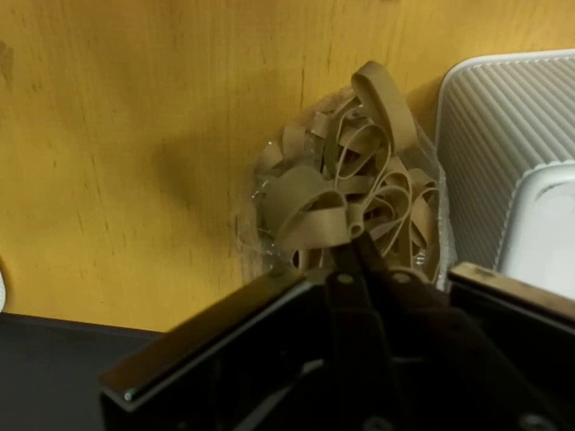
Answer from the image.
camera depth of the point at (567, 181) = 8 inches
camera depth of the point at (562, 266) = 9 inches
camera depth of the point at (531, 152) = 9 inches
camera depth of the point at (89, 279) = 21 inches
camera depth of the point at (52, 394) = 21 inches
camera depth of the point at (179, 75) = 14 inches
